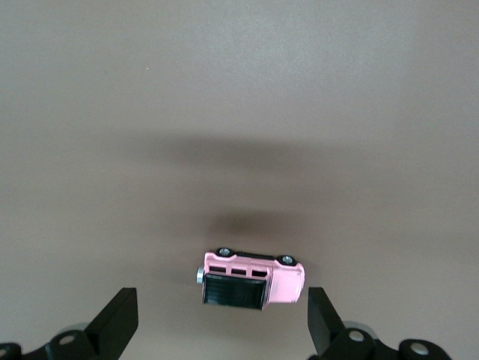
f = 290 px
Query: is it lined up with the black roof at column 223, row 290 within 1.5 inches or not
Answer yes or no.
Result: No
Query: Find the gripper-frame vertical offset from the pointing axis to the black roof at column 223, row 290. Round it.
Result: Down 3 inches
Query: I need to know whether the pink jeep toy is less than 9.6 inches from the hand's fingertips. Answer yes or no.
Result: Yes
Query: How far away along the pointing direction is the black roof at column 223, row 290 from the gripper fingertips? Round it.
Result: Approx. 6 inches
